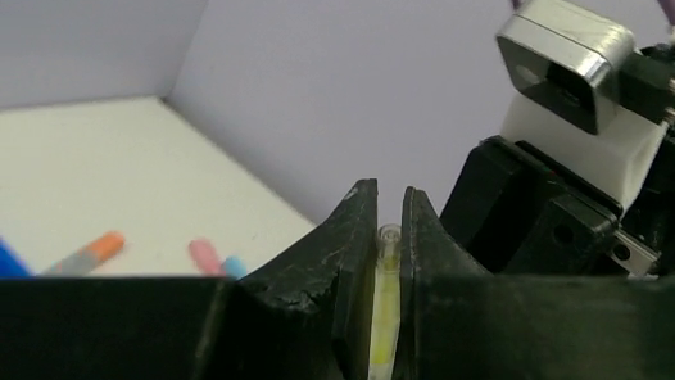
The lateral shift required before the jaws line up with the blue marker at (13, 268) is 33.1 centimeters left.
The forward distance from the fingertips along the gripper's axis to the blue marker at (13, 268) is 10.0 centimeters.
